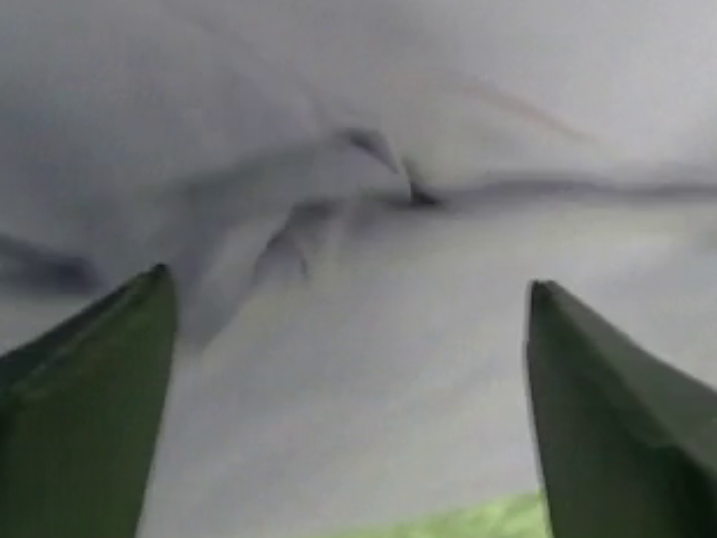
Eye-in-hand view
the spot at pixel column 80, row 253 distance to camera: 17.7 cm
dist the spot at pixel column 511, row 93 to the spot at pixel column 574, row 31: 2.3 cm
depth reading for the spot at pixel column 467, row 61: 20.5 cm
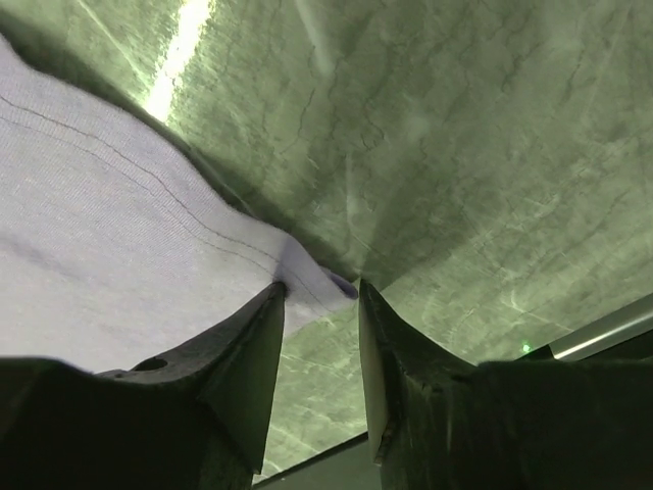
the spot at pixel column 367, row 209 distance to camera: 12.3 cm
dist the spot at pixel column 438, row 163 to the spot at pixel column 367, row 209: 2.5 cm
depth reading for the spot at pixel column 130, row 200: 12.2 cm
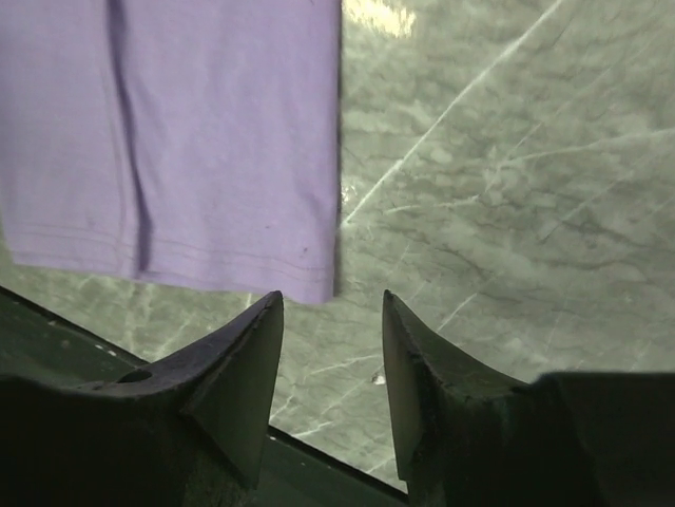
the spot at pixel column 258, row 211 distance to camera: 23.2 cm
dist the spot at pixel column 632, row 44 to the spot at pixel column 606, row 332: 13.0 cm
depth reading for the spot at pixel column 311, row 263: 22.3 cm
